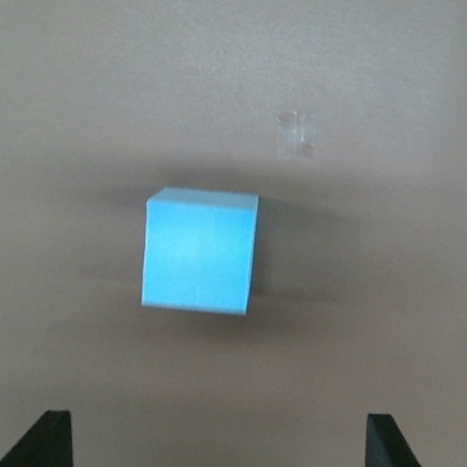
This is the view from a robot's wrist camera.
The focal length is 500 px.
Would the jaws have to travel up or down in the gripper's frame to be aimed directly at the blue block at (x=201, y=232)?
Up.
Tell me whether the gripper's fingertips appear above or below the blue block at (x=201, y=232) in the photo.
Below.
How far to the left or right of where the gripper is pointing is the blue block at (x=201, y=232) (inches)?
0.8 in left.
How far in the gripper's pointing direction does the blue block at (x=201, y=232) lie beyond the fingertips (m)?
About 0.129 m.
